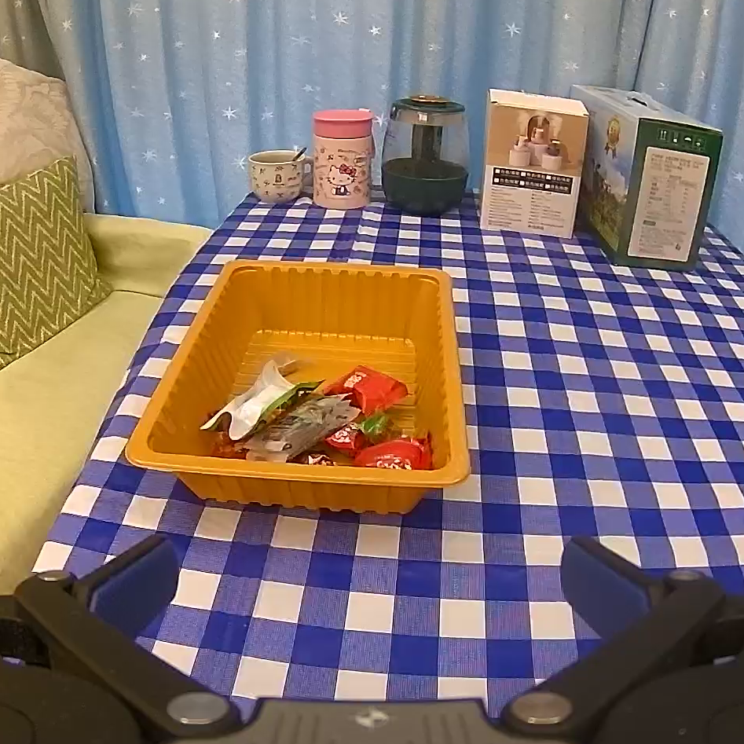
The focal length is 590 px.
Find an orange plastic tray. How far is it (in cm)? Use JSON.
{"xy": [324, 295], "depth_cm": 54.3}
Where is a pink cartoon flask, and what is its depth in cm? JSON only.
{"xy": [342, 159], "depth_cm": 78.5}
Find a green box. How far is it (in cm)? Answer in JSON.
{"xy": [654, 185], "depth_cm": 63.1}
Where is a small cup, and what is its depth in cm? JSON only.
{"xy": [275, 177], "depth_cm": 81.0}
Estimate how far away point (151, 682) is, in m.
0.06
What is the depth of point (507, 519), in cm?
39.2
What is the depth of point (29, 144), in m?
1.07
